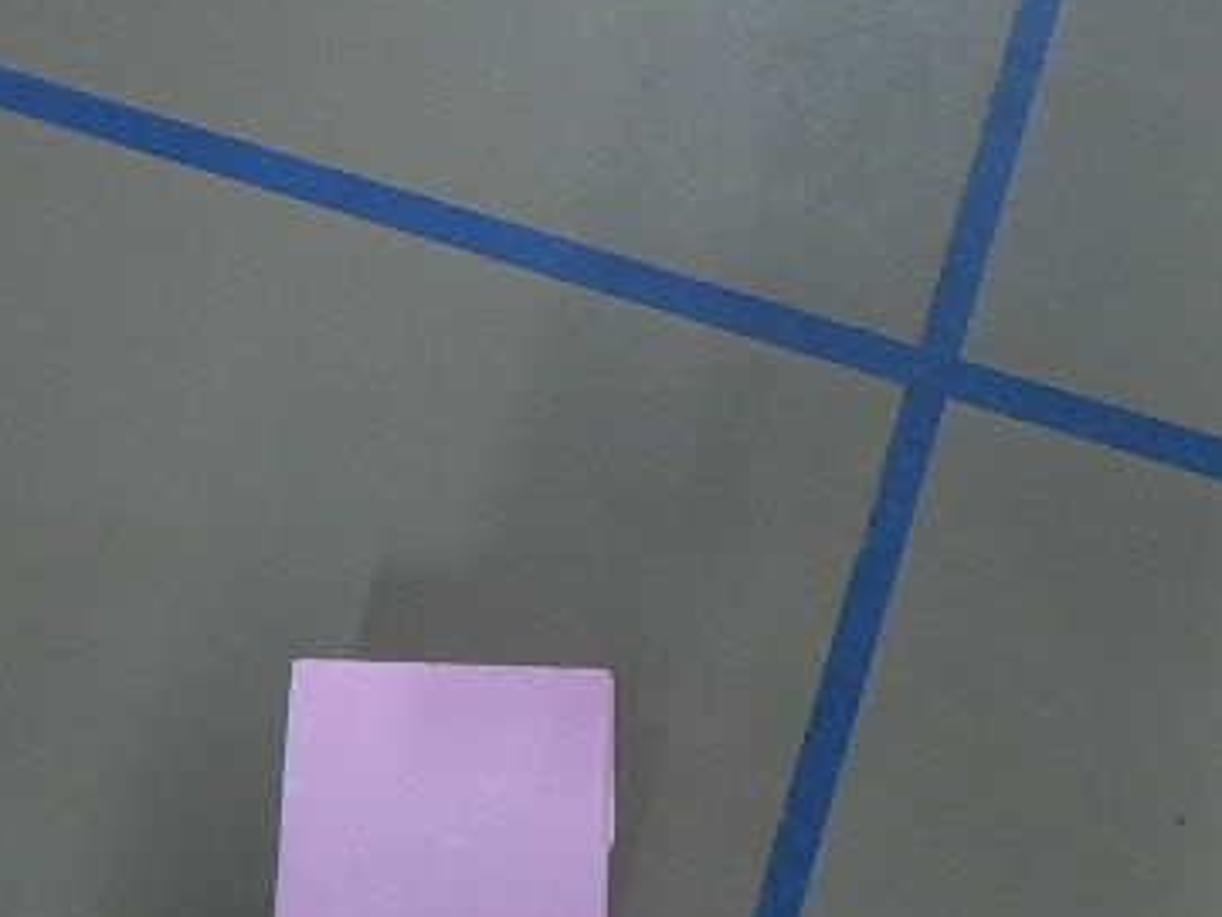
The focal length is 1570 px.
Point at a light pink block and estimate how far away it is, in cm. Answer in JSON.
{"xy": [442, 789], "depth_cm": 29.2}
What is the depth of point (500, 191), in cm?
38.2
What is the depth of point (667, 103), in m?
0.389
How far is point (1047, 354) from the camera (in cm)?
37.9
